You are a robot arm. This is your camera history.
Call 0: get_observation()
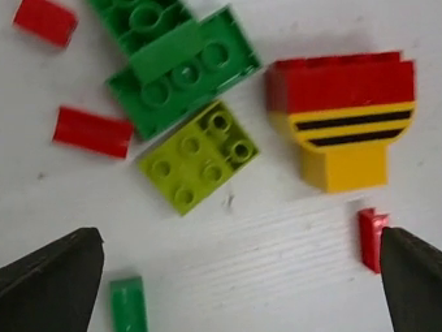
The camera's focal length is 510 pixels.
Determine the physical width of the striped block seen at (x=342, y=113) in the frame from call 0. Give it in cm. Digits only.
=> 6.3
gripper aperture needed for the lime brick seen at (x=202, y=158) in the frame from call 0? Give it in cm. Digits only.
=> 3.1
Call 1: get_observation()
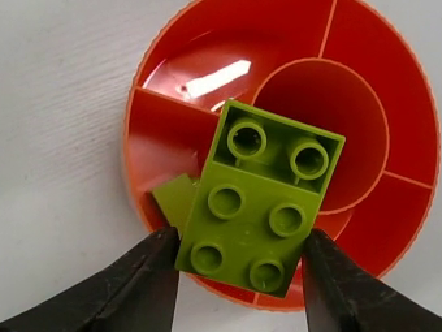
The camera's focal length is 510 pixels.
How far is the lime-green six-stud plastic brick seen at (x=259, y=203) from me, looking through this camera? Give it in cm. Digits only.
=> 13.9
